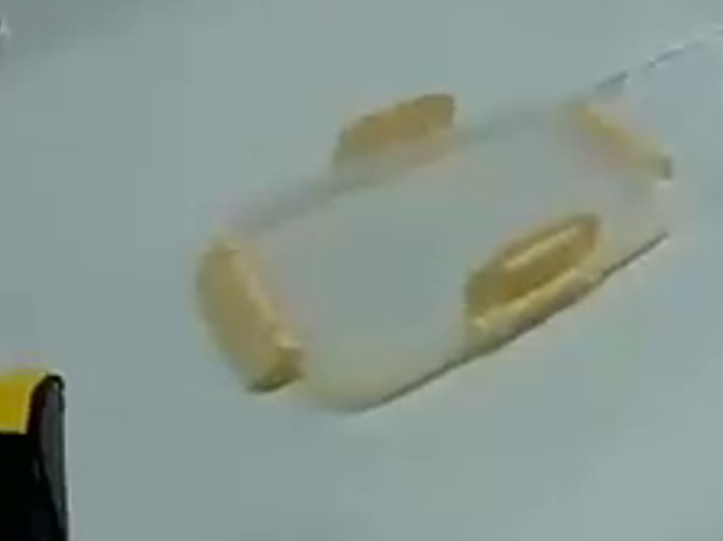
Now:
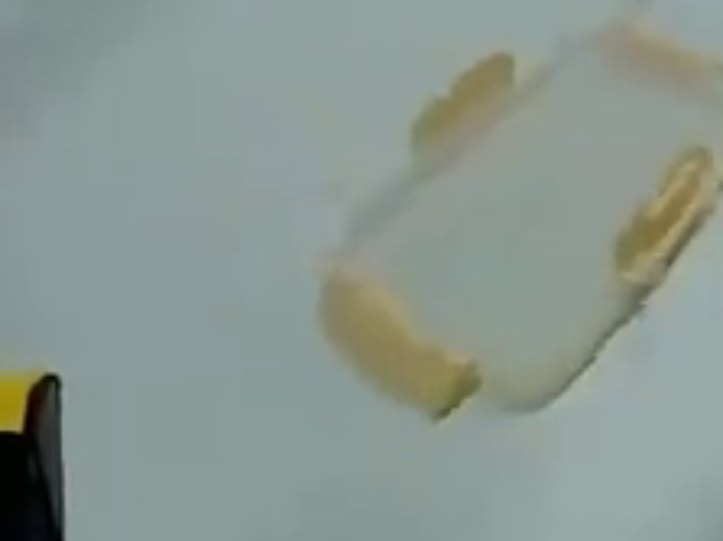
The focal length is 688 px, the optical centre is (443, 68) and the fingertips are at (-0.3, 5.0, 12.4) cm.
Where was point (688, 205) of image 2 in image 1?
[563, 272]
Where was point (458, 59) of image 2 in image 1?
[416, 98]
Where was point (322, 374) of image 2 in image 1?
[177, 324]
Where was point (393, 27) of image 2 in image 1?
[372, 57]
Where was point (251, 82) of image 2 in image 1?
[230, 75]
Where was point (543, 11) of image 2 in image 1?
[517, 75]
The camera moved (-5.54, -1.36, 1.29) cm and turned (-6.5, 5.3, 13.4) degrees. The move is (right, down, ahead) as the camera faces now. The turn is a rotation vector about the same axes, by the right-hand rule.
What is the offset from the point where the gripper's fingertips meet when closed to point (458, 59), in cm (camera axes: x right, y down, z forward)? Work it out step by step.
Same point in image 1: (416, 98)
Lens distortion: small
With the camera's turn undone = (416, 98) rotated by (6.5, -5.3, -13.4) degrees = (351, 33)
Disparity in x = 351 - 458 = -107 px
Pixels from centre = 351 - 443 = -92 px
Depth = (focal length * move right - pixels from centre * move ahead) / disparity = (688 * (-5.54) - (-92) * 1.29) / (-107) = (-3811.52 - (-118.68)) / (-107) = -3692.84 / (-107) = 34.5 cm
Right of the camera = (x - centre x) * depth / focal length = (458 - 443) * 34.5 / 688 = 0.8 cm
Down from the camera = (y - centre y) * depth / focal length = (59 - 68) * 34.5 / 688 = -0.5 cm
From the fingertips = (right, down, depth) - fingertips = (0.8, -0.5, 34.5) - (-0.3, 5.0, 12.4) = (1.1, -5.5, 22.1) cm
Between the fingers? no
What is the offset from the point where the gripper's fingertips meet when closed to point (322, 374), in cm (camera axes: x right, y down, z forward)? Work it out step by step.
Same point in image 1: (177, 324)
Lens distortion: too large to triangulate
Depth ≈ 22.2 cm
Right of the camera ≈ -4.2 cm
Down from the camera ≈ 10.8 cm
From the fingertips = (right, down, depth) - fingertips = (-4.2, 10.8, 22.2) - (-0.3, 5.0, 12.4) = (-3.9, 5.8, 9.8) cm
Between the fingers? no
